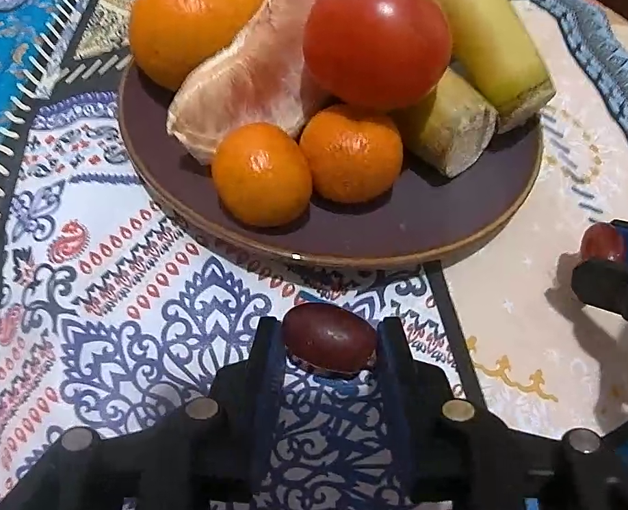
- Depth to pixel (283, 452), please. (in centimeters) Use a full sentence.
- Pixel (283, 452) has a depth from the camera of 11.8 cm.
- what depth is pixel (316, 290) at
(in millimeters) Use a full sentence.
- Along the camera's viewing axis, pixel (316, 290) is 144 mm out.
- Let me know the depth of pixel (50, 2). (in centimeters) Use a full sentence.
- The camera is separated from pixel (50, 2) by 18.7 cm.
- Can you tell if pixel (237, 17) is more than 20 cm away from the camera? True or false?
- false
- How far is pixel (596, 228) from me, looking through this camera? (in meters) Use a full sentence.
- Measured from the camera, pixel (596, 228) is 0.139 m away.
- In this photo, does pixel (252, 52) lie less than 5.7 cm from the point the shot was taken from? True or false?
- false
